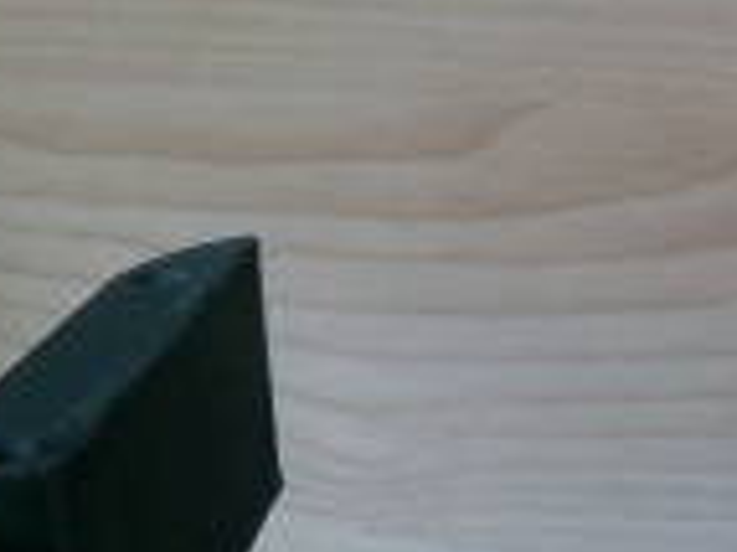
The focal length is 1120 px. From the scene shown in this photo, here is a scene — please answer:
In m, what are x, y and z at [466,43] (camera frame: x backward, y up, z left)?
(-0.226, 0.047, -0.020)

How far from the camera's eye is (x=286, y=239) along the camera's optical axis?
0.697ft

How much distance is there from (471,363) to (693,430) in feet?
0.13

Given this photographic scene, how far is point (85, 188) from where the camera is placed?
0.775 ft

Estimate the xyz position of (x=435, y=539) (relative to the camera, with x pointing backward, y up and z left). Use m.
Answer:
(-0.170, -0.039, -0.011)

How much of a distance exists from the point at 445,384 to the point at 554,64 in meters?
0.07

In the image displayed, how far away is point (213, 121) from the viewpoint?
23.6 cm

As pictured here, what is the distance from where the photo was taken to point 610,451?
0.17m

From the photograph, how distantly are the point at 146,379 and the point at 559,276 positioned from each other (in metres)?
0.12

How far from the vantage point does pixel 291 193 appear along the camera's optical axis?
218 mm

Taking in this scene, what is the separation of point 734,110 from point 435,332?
2.66 inches

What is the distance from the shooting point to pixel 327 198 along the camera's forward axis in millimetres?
215

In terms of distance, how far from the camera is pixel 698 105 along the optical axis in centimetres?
19.9

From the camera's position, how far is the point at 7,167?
24.7 centimetres

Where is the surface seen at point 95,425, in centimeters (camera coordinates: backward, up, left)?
(-7.3, -0.9, 1.6)

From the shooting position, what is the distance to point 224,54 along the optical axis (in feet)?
0.81

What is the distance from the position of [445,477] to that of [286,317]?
0.147ft

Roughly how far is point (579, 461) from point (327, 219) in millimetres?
70
